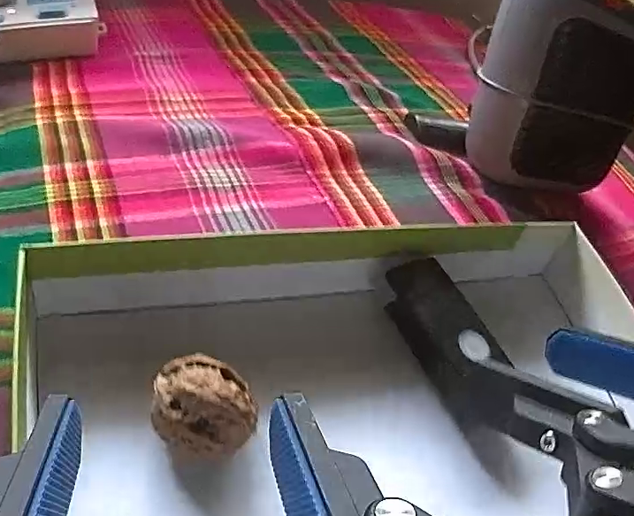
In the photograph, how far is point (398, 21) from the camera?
1.622ft

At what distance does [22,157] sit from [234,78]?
150 mm

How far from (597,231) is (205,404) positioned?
0.290 meters

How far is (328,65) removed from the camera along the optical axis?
0.376 metres

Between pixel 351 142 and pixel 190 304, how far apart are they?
14.3cm

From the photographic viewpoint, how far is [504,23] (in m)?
0.263

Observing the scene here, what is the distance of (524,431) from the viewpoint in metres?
0.137

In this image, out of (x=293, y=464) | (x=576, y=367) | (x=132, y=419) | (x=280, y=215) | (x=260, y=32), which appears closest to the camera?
(x=293, y=464)

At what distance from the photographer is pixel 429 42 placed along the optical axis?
475 mm

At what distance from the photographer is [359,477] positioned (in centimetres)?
9.1

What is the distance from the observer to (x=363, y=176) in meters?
0.286

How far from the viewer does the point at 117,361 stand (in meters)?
0.169

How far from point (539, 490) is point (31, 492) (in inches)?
7.04

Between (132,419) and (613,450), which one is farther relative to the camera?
(132,419)

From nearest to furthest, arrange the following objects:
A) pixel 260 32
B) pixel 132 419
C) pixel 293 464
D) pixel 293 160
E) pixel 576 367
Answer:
pixel 293 464 → pixel 132 419 → pixel 576 367 → pixel 293 160 → pixel 260 32

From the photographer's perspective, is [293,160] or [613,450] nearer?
[613,450]

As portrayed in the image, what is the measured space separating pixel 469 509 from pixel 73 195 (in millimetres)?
201

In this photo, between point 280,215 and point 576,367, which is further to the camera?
point 280,215

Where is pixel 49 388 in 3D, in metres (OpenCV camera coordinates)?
(-0.084, 0.042, 0.155)

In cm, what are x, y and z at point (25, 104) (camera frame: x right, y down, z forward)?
(-15.4, -8.5, 25.6)

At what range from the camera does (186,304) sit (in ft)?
0.631

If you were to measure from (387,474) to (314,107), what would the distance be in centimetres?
22.5

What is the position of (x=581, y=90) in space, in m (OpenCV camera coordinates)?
(0.153, -0.090, 0.271)
